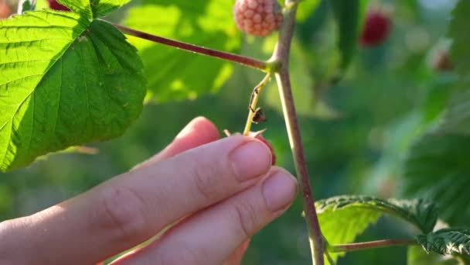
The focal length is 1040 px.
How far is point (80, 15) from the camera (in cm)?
23.9
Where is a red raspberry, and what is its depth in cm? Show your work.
Position in the image: (376, 29)
Edge pixels: (367, 46), (383, 12)
Span in the image = √((383 - 367)² + (46 - 12)²) = 38 px
True span ≈ 1.7 cm
Distance from the camera = focal length · true span / span in the image = 1040 · 1.7 / 38 = 46.5 cm
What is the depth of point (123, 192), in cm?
24.1
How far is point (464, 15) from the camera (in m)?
0.328
